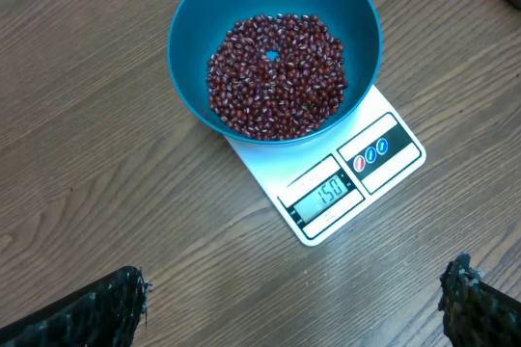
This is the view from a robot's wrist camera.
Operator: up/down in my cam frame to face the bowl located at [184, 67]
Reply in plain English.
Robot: Up, toward the bowl located at [184, 67].
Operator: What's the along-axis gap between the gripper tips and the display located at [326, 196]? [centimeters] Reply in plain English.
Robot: 19.2 centimeters in the pointing direction.
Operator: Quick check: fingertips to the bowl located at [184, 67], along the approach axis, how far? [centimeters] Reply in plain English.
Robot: Approximately 20.1 centimeters.
